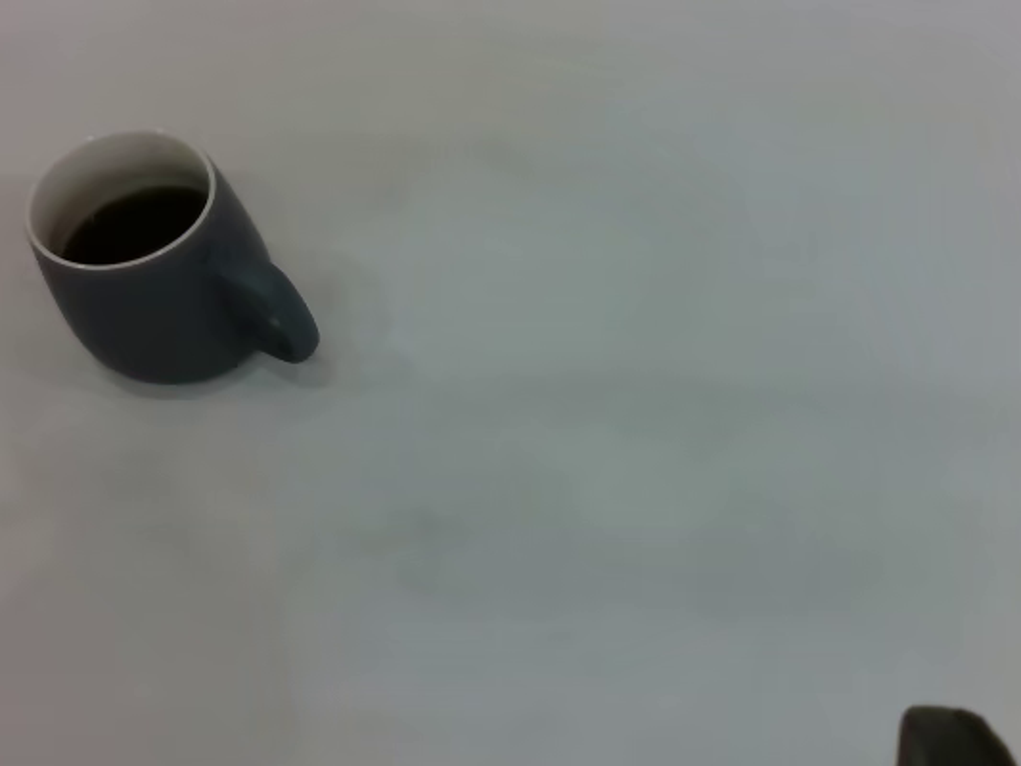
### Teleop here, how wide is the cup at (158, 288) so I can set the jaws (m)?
0.096 meters

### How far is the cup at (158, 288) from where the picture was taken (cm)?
50.6 centimeters

